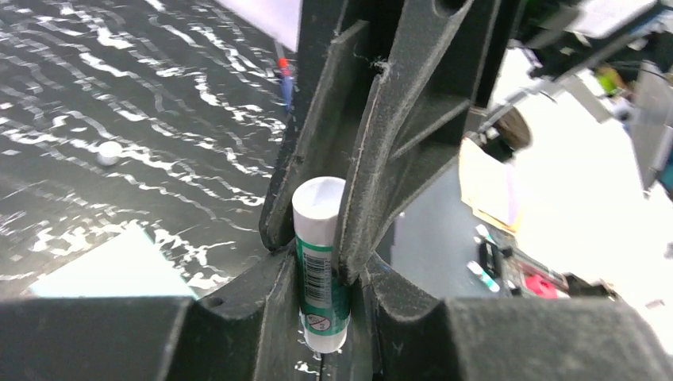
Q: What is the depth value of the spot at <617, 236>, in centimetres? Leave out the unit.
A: 125.3
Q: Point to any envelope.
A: <111, 266>
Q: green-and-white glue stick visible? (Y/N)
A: Y
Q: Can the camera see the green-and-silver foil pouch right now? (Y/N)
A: N
